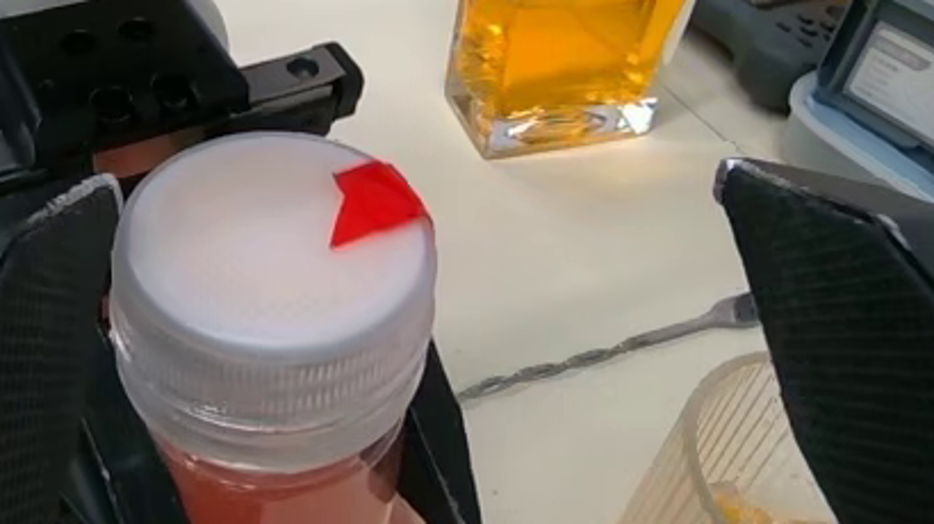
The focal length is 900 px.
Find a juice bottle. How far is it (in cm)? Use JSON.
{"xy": [272, 345], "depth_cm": 9.1}
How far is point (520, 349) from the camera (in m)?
0.329
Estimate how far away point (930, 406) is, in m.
0.067
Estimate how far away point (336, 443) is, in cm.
9.8
